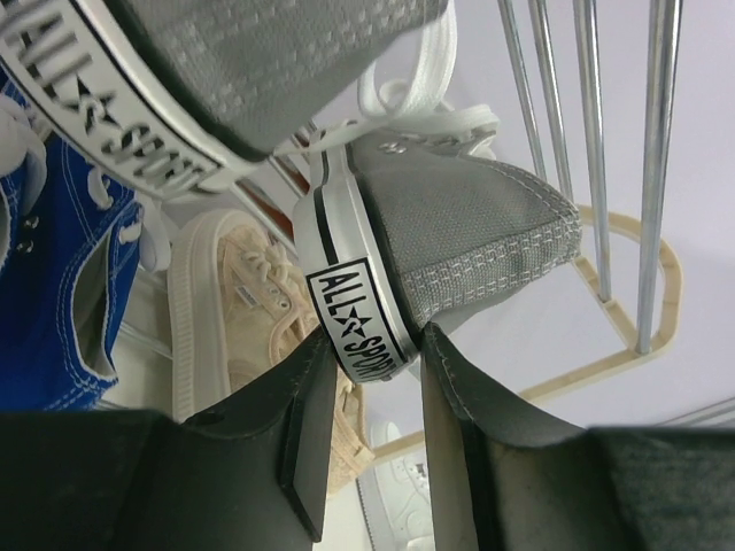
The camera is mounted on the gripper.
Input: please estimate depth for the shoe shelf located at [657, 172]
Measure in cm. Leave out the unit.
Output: 20.9
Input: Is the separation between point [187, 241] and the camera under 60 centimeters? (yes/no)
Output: yes
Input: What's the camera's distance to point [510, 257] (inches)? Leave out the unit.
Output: 5.4
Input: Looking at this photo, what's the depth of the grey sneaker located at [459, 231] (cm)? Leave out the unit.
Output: 13.5
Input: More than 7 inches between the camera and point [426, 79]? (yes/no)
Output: no
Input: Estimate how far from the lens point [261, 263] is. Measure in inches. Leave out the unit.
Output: 14.7
